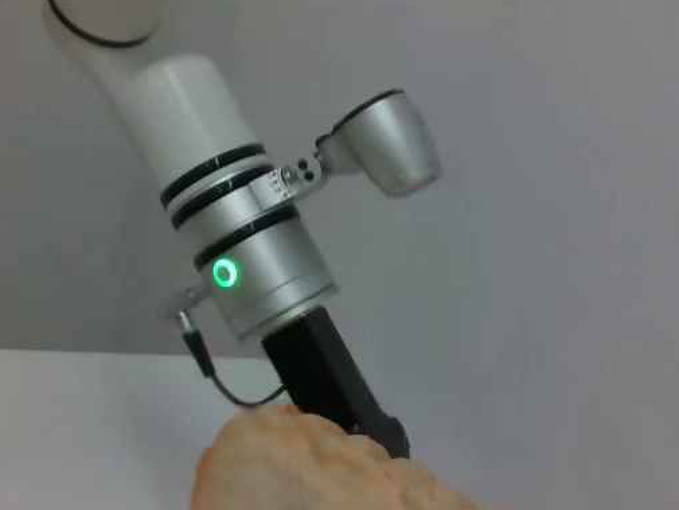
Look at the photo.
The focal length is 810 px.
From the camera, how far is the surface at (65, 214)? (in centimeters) 122.5 centimeters.
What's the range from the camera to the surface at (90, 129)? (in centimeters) 118.5 centimeters.
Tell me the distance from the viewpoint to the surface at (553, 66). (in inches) 22.9 inches.
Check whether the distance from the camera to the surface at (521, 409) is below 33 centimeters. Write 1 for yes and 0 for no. 0
